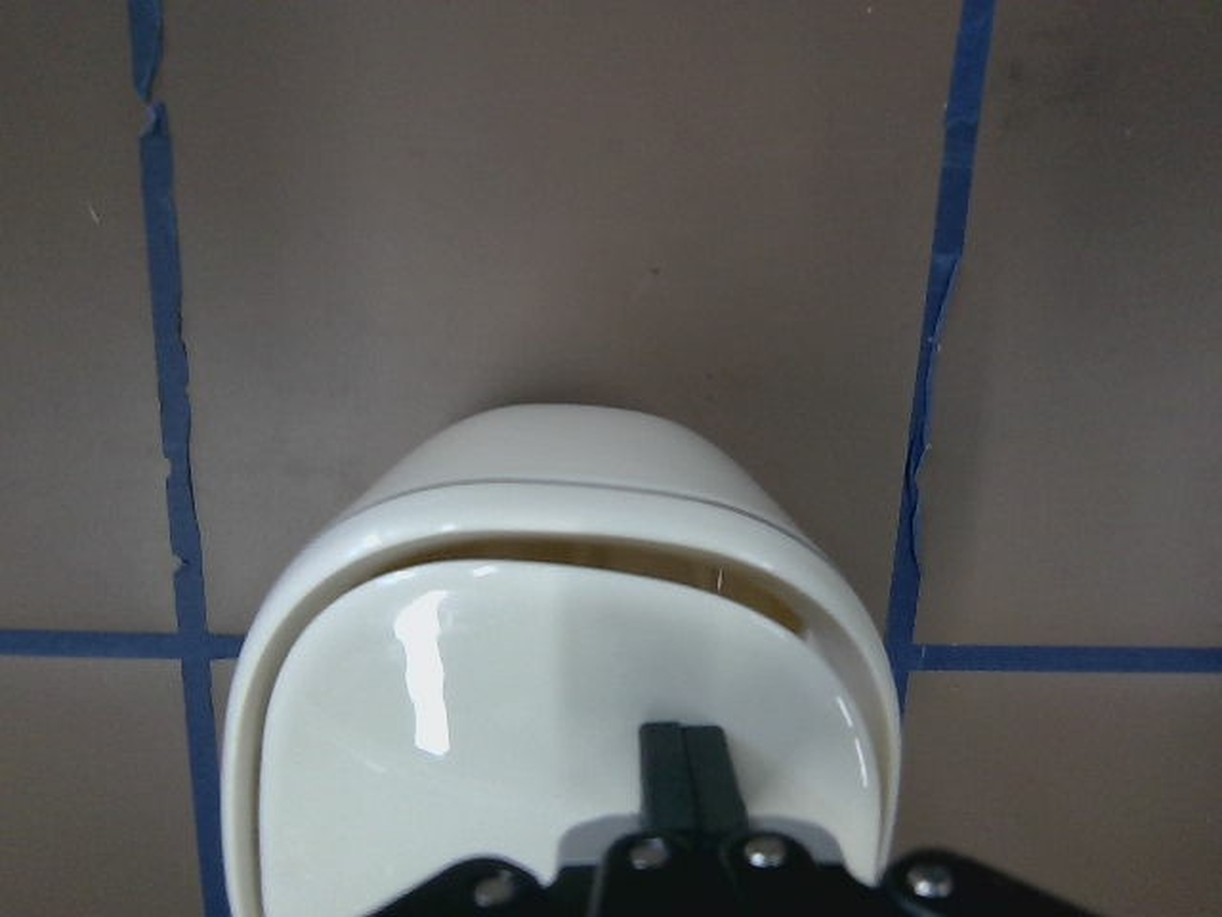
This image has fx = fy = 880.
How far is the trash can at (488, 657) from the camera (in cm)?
16.5
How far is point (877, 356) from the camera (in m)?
0.286
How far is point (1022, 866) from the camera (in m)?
0.336
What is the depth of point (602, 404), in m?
0.287
